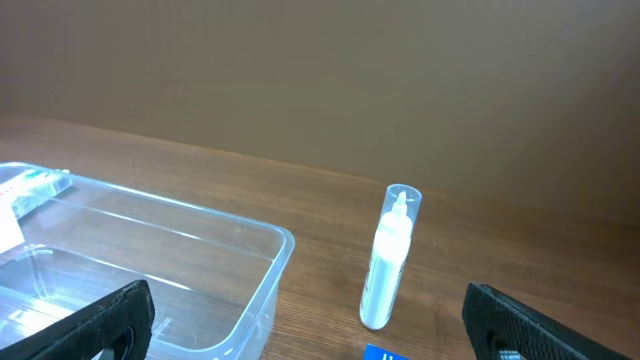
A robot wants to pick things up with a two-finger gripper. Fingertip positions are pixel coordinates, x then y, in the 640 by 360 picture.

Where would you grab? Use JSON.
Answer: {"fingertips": [[363, 213], [431, 231]]}

